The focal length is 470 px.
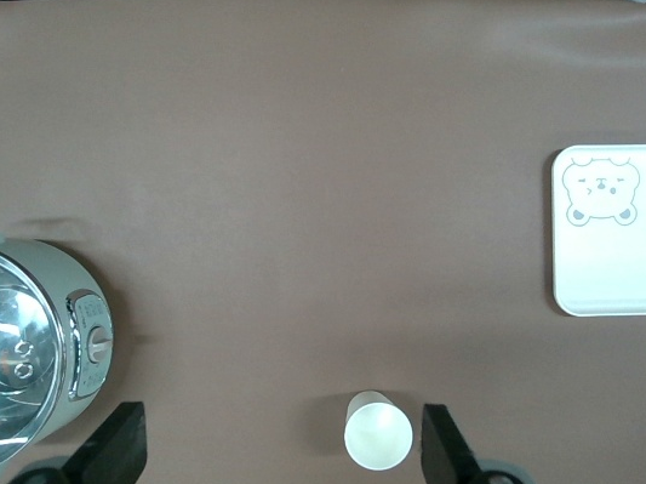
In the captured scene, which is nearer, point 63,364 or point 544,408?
point 63,364

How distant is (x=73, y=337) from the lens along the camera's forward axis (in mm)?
490

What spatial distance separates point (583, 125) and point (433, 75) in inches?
8.26

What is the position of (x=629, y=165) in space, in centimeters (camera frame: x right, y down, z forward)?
(40.4, -10.0, 62.4)

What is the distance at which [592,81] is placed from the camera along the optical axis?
630mm

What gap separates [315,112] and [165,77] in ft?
0.667

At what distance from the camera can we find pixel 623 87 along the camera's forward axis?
630 mm

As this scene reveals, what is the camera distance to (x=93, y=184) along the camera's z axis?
610 mm

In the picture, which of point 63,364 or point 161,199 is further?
point 161,199

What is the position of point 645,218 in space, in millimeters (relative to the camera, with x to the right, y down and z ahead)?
(424, -30, 623)

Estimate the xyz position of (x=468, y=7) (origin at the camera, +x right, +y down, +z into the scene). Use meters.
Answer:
(0.193, -0.310, 0.629)

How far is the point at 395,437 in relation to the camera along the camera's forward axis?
523 mm

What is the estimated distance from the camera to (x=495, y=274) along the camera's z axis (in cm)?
61.9

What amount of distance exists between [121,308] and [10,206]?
200 mm

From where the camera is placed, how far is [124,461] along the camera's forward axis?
0.134m

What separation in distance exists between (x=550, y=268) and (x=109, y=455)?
61.2 cm

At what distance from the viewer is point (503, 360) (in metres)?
0.616

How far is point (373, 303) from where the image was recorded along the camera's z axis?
0.614 metres

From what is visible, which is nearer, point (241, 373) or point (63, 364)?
point (63, 364)

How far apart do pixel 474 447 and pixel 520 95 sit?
46.7 centimetres

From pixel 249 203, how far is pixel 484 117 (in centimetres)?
32.9
